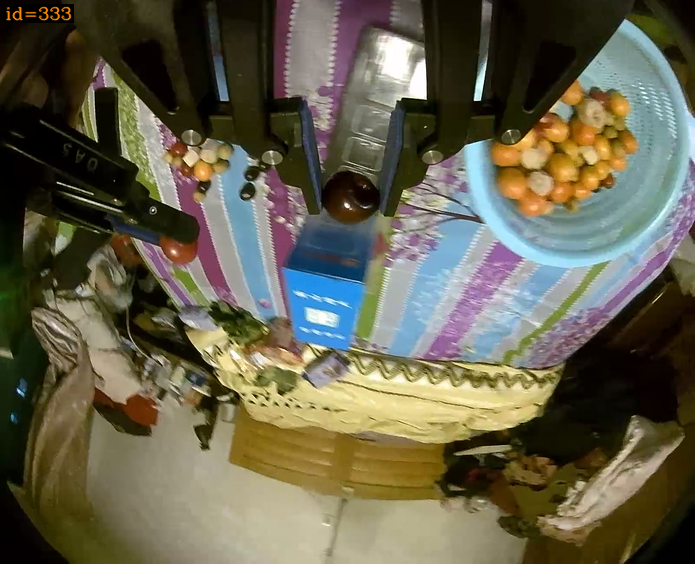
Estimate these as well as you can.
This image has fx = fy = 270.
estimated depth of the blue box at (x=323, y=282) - 26cm.
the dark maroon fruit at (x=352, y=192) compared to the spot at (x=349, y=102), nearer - The dark maroon fruit at (x=352, y=192).
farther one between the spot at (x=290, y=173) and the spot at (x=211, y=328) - The spot at (x=211, y=328).
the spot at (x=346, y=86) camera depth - 19cm.
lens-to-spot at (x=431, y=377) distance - 75cm.
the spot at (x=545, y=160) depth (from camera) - 24cm.
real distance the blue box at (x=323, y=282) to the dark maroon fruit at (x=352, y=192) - 16cm.
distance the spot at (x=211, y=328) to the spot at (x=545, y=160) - 95cm.
